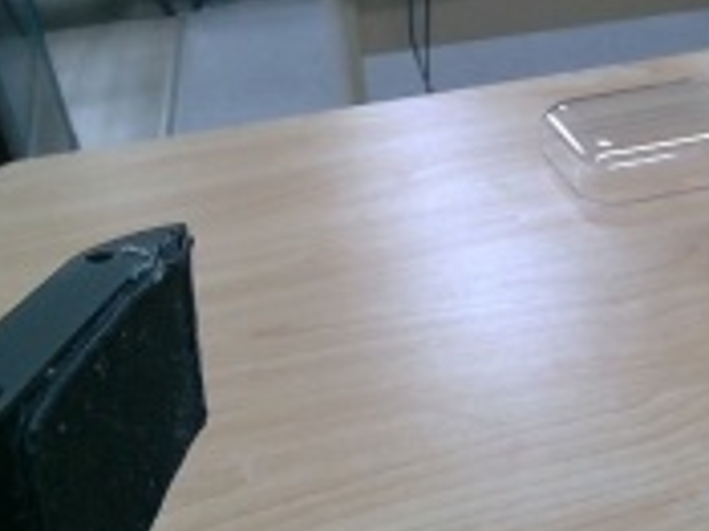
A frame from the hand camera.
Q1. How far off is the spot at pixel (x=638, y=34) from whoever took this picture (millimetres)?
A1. about 1392 millimetres

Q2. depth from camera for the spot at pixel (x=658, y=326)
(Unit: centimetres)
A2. about 37 centimetres

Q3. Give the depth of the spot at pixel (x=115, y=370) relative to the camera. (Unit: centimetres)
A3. about 8 centimetres

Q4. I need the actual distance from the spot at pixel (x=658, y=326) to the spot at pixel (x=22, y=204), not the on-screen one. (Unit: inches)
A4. about 15 inches

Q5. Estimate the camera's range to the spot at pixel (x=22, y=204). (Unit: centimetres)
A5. about 56 centimetres

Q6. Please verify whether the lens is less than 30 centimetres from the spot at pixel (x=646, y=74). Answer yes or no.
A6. no

